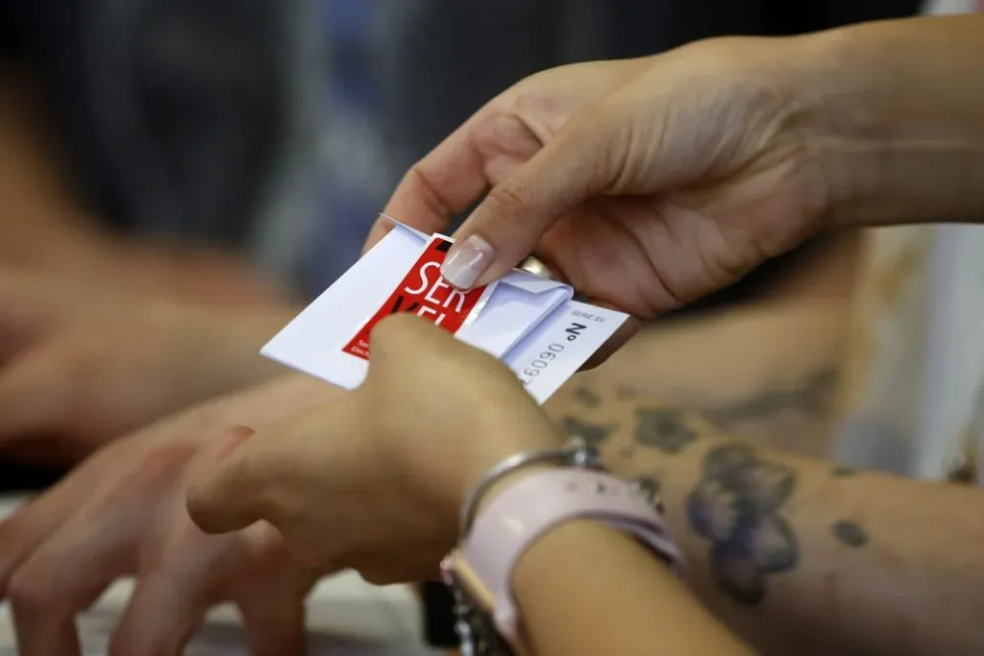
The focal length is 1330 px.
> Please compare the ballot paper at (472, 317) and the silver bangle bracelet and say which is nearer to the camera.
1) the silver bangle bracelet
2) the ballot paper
1)
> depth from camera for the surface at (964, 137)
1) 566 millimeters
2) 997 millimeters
1)
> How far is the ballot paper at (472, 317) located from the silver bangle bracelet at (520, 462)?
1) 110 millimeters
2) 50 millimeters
1)
